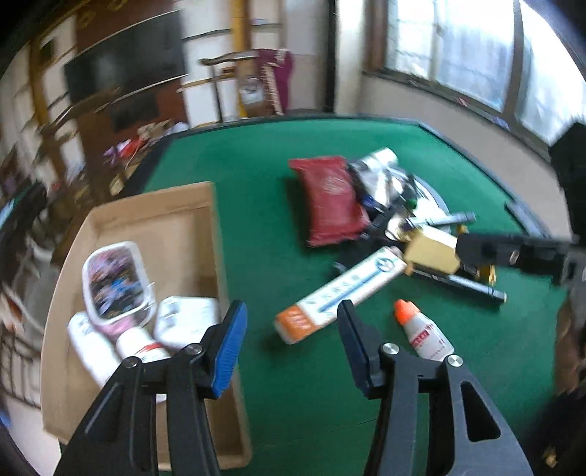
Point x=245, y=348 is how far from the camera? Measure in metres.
0.175 metres.

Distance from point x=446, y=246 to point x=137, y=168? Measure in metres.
0.607 metres.

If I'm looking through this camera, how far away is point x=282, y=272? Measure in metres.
0.230 metres.

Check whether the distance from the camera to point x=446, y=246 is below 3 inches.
No.

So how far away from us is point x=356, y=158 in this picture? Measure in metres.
0.417 metres.

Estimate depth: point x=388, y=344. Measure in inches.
3.0 inches.

